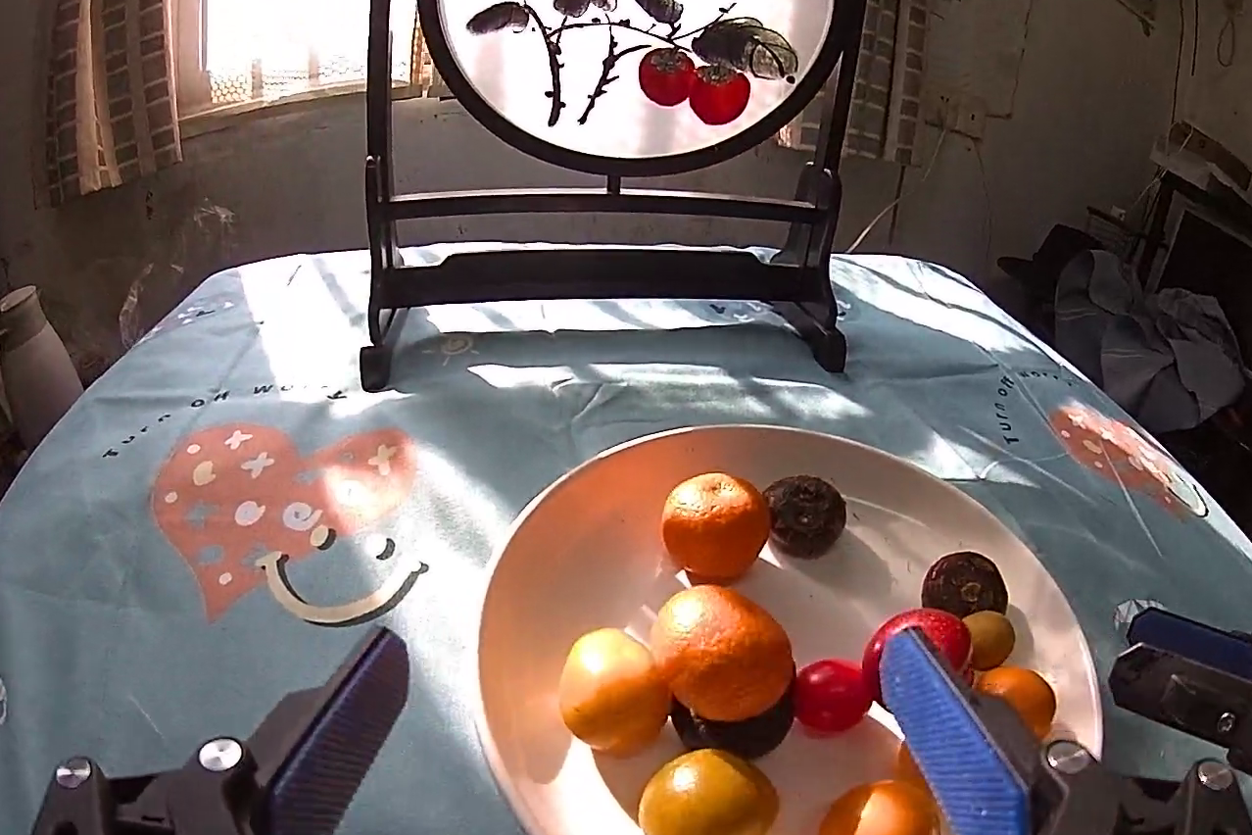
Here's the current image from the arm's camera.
Distance between the white plate at pixel (928, 496) and the big orange at pixel (722, 653) please
Give it in inches. Answer in JSON.
=> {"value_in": 7.2}
Depth to the round painted screen at pixel (624, 6), please. Give it in inches. Answer in JSON.
=> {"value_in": 12.9}
Would you say the big orange at pixel (722, 653) is wider than 0.66 in? Answer in JSON.
=> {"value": true}
Compute the depth of the small olive-brown fruit at pixel (991, 638) in camera coordinates. Give it in inches. Answer in JSON.
=> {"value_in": 8.1}
Calculate the distance from the small olive-brown fruit at pixel (991, 638) to the round painted screen at pixel (624, 6). Give it in inches. Answer in JSON.
=> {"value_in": 16.9}
